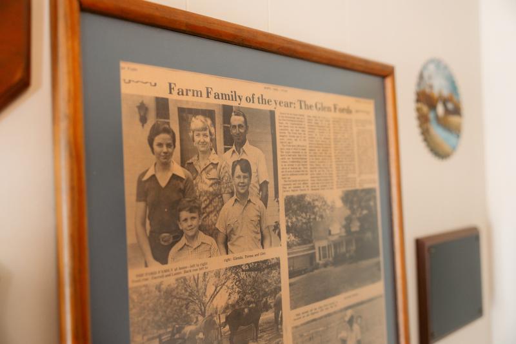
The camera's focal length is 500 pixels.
Input: Please estimate how far the black and white family photograph @ (198,179) lies from the round decorative wall plaque @ (438,108). (Unit: millimeters)
Output: 533
Input: How far is the black and white family photograph @ (198,179) from where the picture was taken in millimeters?
Output: 583
Input: need distance the spot at pixel (115,226) to the spot at pixel (215,37)
(Unit: millimeters)
Output: 248
Input: How far is the spot at pixel (373,159) from the spot at pixel (204,230) in millimeters?
Output: 315
Input: the round decorative wall plaque @ (438,108) further from lens than the spot at pixel (204,230)
Answer yes or no.
Output: yes
